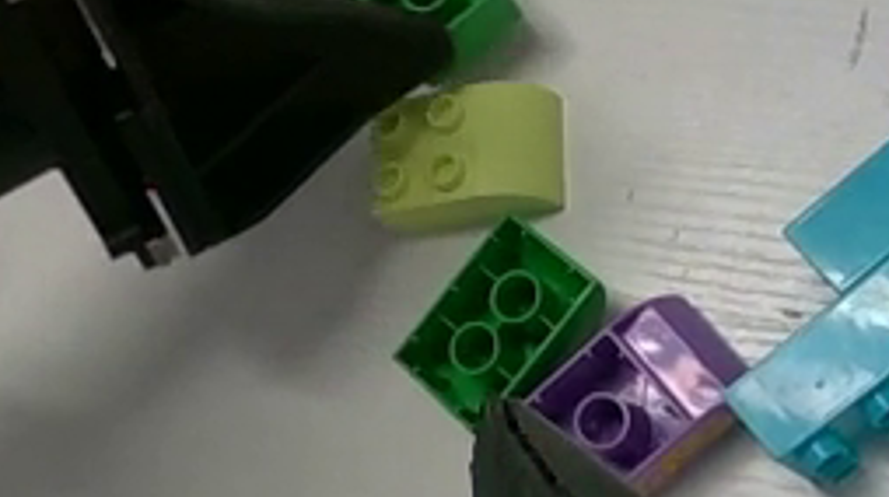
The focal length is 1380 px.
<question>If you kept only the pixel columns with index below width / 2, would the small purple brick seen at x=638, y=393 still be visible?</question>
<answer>No</answer>
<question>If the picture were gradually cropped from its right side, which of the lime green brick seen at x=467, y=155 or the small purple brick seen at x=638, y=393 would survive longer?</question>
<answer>The lime green brick</answer>
